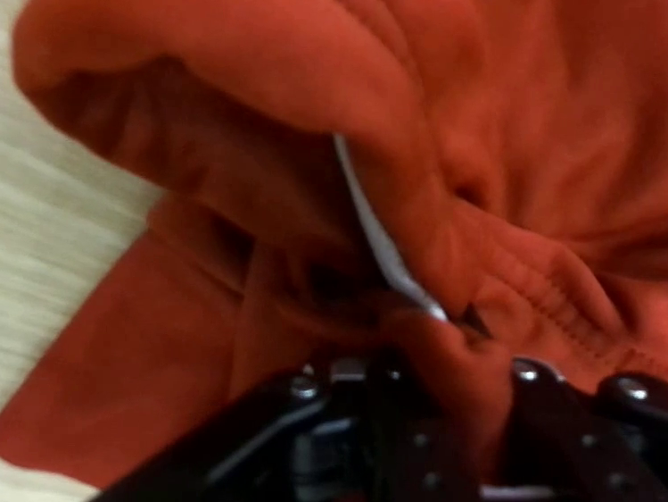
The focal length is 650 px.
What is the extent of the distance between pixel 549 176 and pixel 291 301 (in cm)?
7.5

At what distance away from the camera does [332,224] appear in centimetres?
14.0

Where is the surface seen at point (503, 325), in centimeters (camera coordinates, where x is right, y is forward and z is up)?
(4.3, 16.7, -1.9)

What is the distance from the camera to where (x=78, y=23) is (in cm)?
11.7

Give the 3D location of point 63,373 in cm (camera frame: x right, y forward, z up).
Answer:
(-6.3, 14.9, -2.9)

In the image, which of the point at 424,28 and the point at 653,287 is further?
the point at 653,287

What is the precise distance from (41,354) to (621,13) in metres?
0.158

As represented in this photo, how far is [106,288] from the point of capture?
5.85 inches

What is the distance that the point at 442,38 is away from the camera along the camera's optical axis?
142 millimetres

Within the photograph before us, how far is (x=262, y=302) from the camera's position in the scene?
14.9 centimetres

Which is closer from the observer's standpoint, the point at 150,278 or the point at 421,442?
the point at 421,442

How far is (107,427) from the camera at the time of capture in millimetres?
154

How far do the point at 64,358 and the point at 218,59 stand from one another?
0.079m

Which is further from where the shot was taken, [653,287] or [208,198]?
[653,287]

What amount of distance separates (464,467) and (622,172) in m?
0.111

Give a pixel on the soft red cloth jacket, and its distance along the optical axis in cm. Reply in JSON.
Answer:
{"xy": [556, 128], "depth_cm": 16.8}

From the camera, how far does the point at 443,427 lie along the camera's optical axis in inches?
4.00

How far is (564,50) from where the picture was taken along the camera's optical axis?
0.164 metres
